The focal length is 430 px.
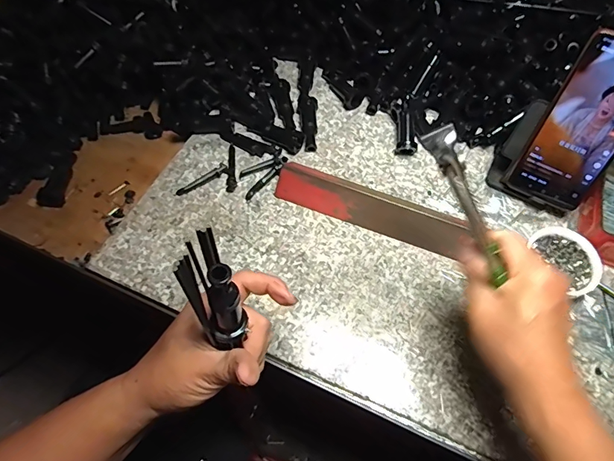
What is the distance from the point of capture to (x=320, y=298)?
0.417 m

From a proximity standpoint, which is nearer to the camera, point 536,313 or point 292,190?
point 536,313

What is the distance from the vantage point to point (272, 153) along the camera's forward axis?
0.495 m

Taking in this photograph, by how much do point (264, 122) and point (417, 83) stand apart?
0.199 metres

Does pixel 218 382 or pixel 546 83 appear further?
pixel 546 83

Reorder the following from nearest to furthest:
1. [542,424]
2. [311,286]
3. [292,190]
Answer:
[542,424], [311,286], [292,190]

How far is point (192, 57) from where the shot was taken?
531 mm

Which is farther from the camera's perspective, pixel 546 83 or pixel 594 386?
pixel 546 83

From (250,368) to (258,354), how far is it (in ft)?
0.183

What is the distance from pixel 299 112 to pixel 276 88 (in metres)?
0.043

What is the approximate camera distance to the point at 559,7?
489 millimetres

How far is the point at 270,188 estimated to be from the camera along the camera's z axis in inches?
18.76

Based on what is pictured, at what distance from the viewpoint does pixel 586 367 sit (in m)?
0.384

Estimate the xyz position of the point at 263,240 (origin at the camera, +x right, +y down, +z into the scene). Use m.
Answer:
(-0.044, 0.010, 0.446)

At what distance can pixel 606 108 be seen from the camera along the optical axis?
0.383 metres

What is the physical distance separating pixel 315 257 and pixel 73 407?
23.1 cm

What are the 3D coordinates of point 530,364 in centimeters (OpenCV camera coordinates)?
(14.3, 8.5, 26.5)

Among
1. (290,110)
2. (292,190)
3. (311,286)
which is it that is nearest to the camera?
(311,286)

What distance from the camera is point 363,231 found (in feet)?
1.483

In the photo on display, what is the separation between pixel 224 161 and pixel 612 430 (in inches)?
18.10

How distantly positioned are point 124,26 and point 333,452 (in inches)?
33.58

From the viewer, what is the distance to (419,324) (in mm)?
403

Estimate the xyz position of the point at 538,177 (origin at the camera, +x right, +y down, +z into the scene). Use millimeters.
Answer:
(245, -56, 440)
